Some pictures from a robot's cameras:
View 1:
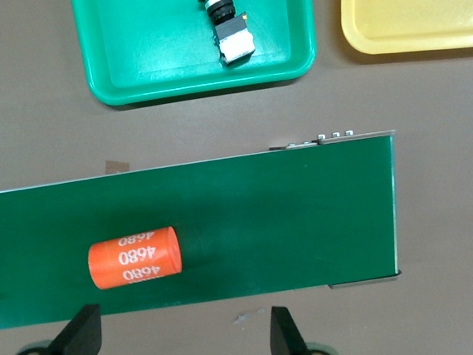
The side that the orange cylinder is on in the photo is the left.
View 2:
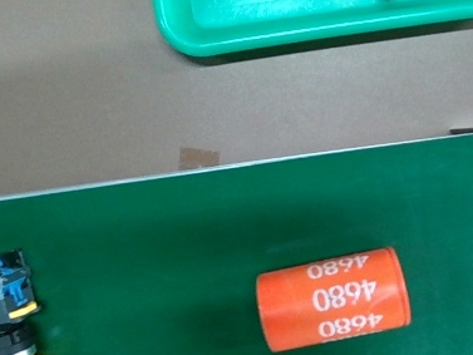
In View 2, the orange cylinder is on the right.
